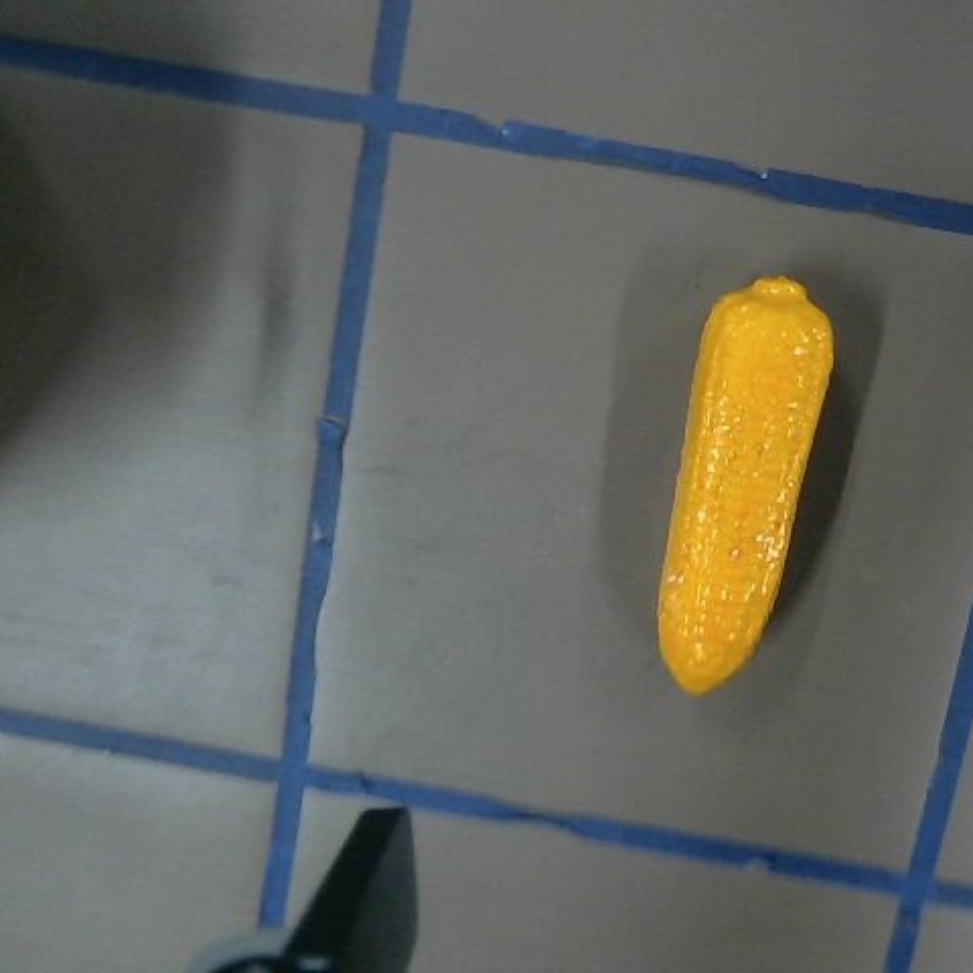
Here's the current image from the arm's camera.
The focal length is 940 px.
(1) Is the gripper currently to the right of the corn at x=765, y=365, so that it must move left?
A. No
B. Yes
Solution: A
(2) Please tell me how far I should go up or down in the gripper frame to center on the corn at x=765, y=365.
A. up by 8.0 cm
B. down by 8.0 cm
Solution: A
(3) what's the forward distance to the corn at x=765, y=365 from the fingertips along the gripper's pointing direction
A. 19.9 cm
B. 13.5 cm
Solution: B
